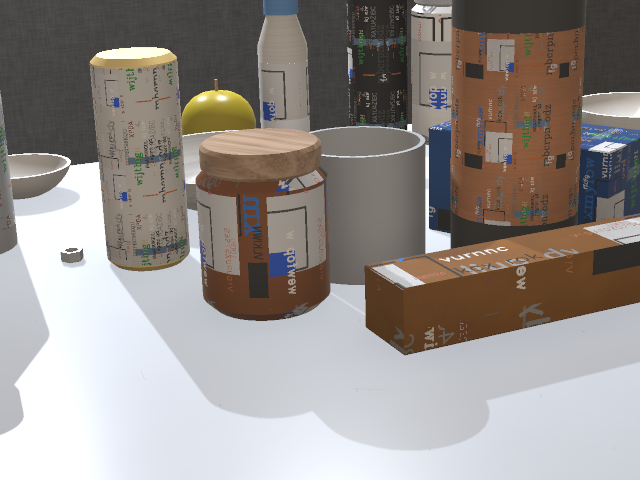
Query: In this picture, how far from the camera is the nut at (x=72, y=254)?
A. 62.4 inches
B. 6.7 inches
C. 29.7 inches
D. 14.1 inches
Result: C
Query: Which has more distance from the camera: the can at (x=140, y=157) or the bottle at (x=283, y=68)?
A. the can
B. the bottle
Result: B
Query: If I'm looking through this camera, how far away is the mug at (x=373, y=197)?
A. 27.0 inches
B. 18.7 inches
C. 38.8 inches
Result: A
